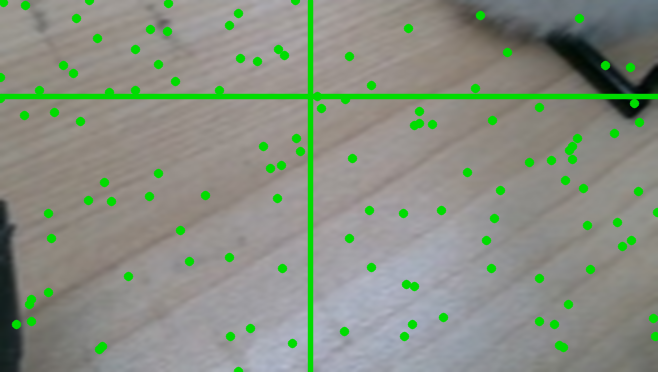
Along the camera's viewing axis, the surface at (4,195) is 11.7 cm out.
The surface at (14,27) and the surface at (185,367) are 7.6 cm apart.
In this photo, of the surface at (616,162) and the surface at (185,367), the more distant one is the surface at (616,162).
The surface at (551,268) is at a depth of 12.4 cm.
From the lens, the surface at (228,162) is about 12.6 cm away.
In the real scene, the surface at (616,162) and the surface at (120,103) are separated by 9.3 cm, point to point.
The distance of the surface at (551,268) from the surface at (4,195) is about 9.3 cm.
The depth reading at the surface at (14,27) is 13.5 cm.
